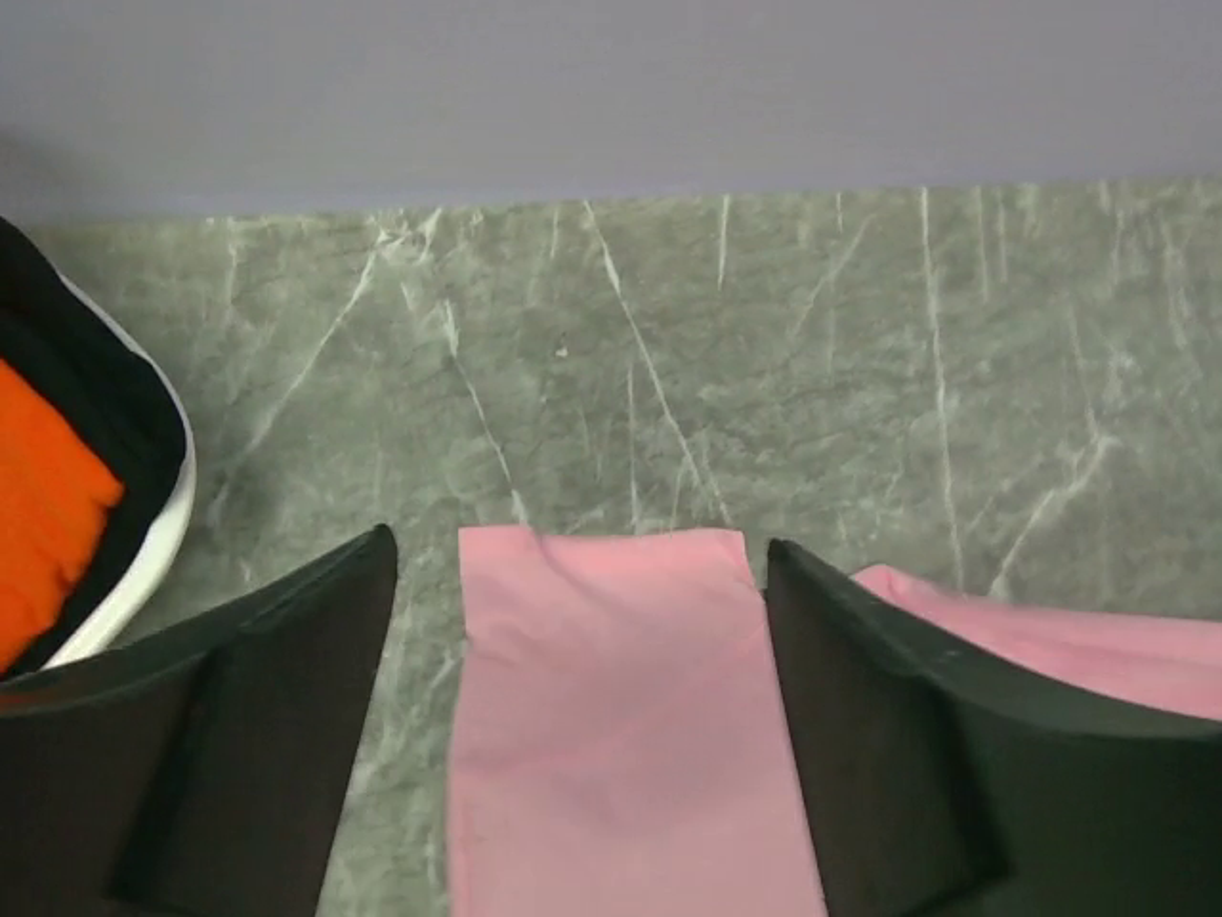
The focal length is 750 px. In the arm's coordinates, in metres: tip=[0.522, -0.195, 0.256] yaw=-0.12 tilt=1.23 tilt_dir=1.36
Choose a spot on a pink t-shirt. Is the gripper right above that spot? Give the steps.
Pink t-shirt: pixel (613, 726)
Spot straight below the gripper: (474, 653)
Offset right in the picture: about 0.070 m
Offset up in the picture: about -0.033 m
Picture right, in the arm's axes = (cos(yaw), sin(yaw)) = (cos(-0.12), sin(-0.12)) = (0.993, -0.120)
Picture up, in the arm's axes = (-sin(yaw), cos(yaw)) = (0.120, 0.993)
Move = offset right * picture right + offset up * picture up = 0.070 * (0.993, -0.120) + (-0.033) * (0.120, 0.993) = (0.066, -0.041) m
Target = tip + move = (0.522, -0.195) + (0.066, -0.041) = (0.588, -0.236) m
Length of the move = sqrt(0.066^2 + (-0.041)^2) = 0.078 m
Lined up (within 0.02 m)? 0.078 >= 0.02, so no
